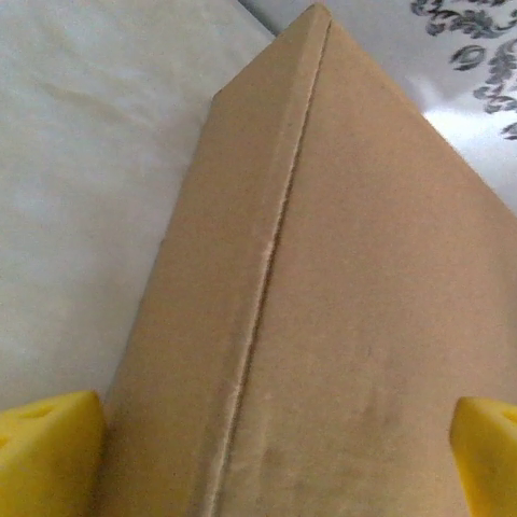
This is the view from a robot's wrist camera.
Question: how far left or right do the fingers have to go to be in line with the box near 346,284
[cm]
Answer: right 1.6 centimeters

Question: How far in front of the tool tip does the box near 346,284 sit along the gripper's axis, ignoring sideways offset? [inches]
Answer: roughly 0.7 inches

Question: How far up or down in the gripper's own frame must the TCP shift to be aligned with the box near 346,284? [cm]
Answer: up 2.3 centimeters

